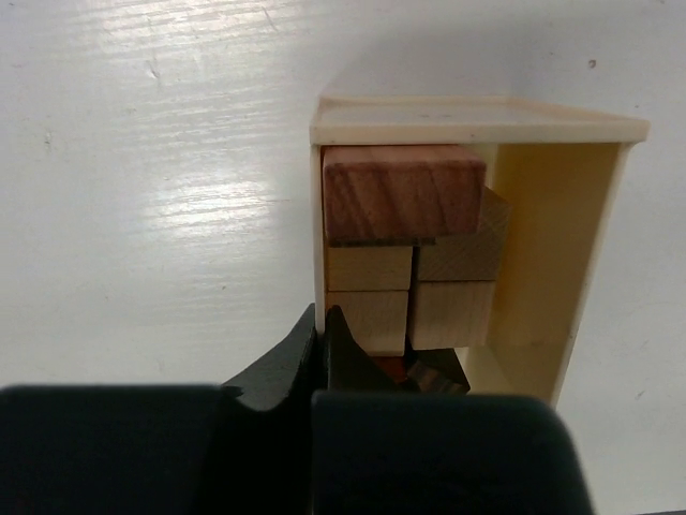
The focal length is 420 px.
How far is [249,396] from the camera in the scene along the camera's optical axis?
70 millimetres

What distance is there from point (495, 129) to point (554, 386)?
0.090 meters

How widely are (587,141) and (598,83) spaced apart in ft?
0.250

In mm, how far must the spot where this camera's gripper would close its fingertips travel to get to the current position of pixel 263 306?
54

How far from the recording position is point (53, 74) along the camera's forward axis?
0.486 feet

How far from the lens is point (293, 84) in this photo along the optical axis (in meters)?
0.153

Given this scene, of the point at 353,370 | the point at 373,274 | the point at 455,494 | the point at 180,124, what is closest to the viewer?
the point at 455,494

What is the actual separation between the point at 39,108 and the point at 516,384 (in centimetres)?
20.6

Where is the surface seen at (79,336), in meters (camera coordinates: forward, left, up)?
(0.197, 0.124, -0.036)

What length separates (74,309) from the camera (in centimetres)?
19.1

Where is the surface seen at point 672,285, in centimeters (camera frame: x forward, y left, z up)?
(19.7, -15.7, -1.2)

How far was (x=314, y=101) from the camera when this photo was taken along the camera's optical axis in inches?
6.14

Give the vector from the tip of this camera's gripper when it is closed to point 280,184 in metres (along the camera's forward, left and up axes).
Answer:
(0.019, 0.019, 0.048)

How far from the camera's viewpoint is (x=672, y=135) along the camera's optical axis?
16.6cm

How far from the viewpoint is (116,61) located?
147 mm

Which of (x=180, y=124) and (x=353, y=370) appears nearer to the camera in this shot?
(x=353, y=370)

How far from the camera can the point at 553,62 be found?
0.153m

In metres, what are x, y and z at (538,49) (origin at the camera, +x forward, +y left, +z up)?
(0.151, -0.072, 0.076)

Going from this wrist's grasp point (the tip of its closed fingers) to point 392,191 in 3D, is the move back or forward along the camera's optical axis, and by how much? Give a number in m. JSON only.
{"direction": "back", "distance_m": 0.054}

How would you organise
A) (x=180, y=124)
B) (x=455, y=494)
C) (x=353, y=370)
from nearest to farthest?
1. (x=455, y=494)
2. (x=353, y=370)
3. (x=180, y=124)

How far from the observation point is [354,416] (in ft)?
0.106

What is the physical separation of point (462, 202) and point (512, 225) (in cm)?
6.8

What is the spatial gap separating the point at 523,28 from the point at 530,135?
74mm

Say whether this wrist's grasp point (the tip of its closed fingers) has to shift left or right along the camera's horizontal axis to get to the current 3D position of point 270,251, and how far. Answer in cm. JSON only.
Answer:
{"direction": "left", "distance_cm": 2.5}

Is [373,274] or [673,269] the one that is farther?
[673,269]

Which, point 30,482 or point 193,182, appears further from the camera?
point 193,182
